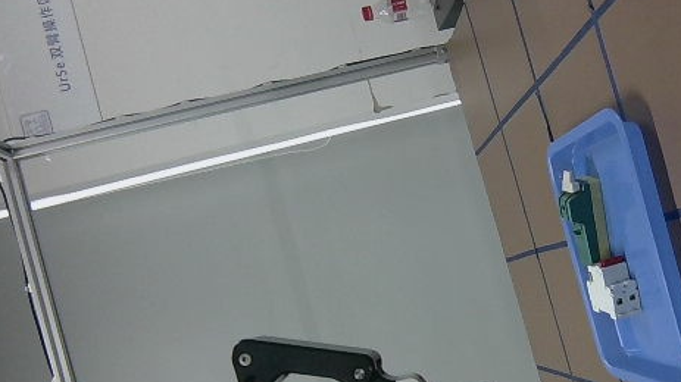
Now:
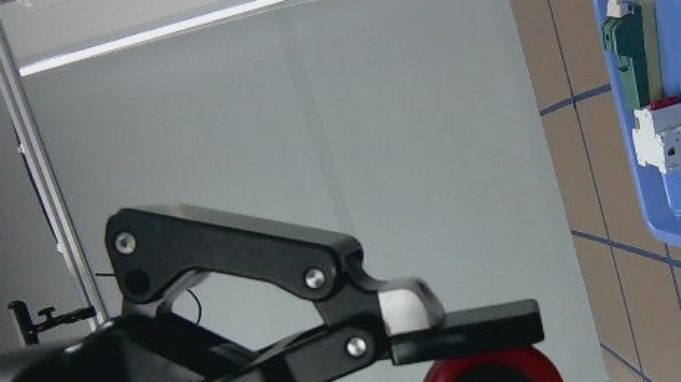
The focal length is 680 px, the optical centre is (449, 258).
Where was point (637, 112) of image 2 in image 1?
[590, 268]
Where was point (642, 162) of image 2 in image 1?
[595, 308]
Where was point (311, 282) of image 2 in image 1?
moved
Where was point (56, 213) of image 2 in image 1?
[54, 344]
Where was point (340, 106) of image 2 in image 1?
[318, 246]
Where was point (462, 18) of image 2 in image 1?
[433, 169]
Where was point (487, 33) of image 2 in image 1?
[455, 182]
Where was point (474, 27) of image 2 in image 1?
[443, 177]
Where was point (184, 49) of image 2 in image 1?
[173, 193]
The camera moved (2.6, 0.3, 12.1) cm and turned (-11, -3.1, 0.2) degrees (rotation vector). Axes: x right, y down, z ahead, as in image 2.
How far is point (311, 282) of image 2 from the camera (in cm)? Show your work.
In image 1: it moved, so can't triangulate
Estimated depth: about 16.5 cm
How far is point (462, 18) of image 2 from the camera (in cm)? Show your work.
In image 1: (433, 169)
Lens distortion: small
Without the rotation = (433, 169) rotated by (11, 3.1, -0.2) degrees = (469, 31)
Disparity in y = 31 - 18 = 13 px
Pixels from centre = 31 - 258 = -227 px
Depth = (focal length * move down - pixels from centre * move ahead) / disparity = (680 * 0.3 - (-227) * 12.1) / 13 = (204 - (-2746.7)) / 13 = 2950.7 / 13 = 227.0 cm
